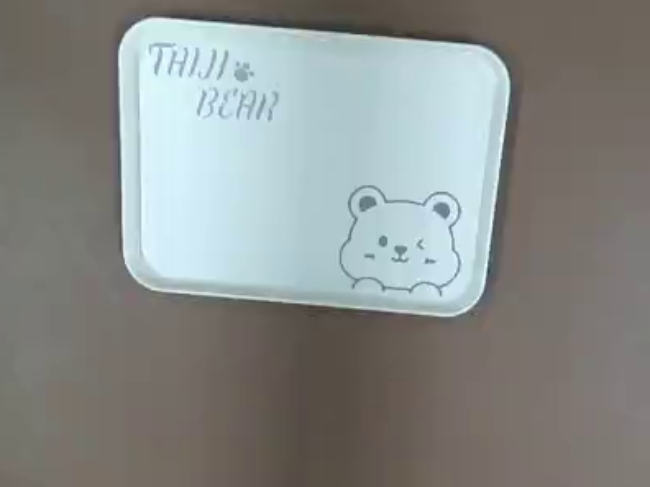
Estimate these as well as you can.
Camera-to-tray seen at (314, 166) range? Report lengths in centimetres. 53.4 centimeters
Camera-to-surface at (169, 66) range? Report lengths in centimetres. 53.1 centimeters
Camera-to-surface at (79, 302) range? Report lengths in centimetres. 58.6 centimeters
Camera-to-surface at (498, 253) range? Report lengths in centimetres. 52.9 centimeters
